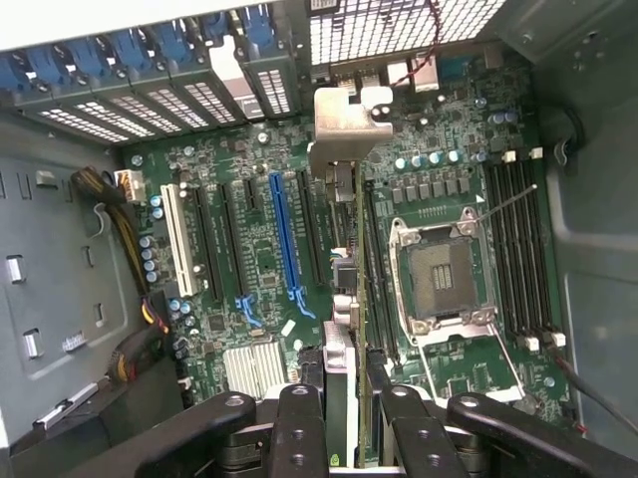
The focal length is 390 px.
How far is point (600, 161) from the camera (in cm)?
25.0
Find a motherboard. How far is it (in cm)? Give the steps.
Location: (249, 241)
Opposite edges: (167, 298), (551, 234)
Apparent span = sqrt((551 - 167)^2 + (298 - 234)^2) = 389 px
Physical span: about 30.5 cm
Distance from the camera = focal length * physical span / apparent span = 390 * 30.5 / 389 = 30.6 cm
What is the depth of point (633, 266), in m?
0.234
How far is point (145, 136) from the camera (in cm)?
29.0
